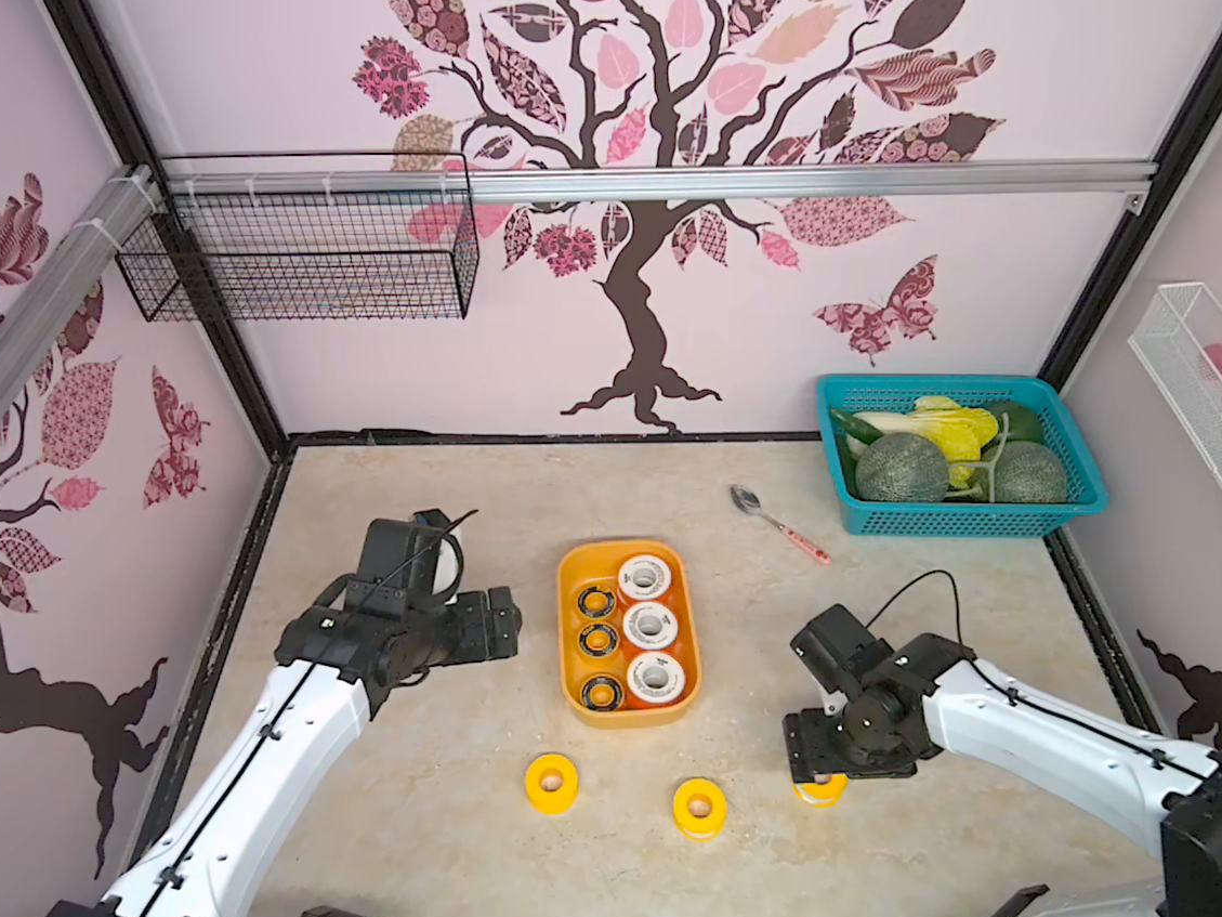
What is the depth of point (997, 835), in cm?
85.0
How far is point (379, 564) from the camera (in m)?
0.620
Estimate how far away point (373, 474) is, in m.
1.213
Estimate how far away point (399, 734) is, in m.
0.940
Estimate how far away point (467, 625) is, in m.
0.729
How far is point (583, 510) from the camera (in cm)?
114.8
